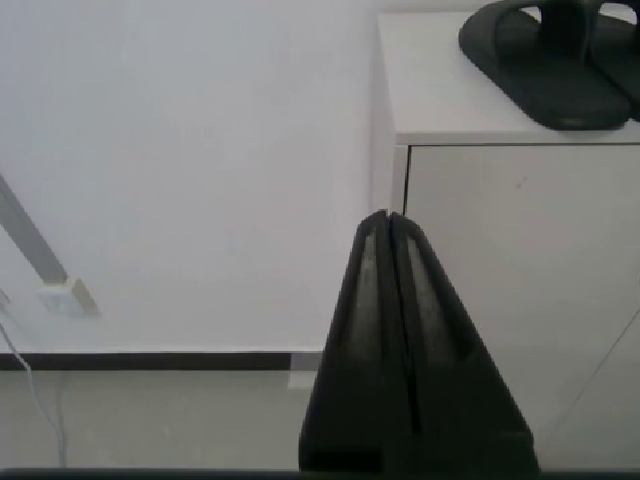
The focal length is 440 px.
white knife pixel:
not in frame
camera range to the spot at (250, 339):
81 cm
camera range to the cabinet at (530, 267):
32 cm
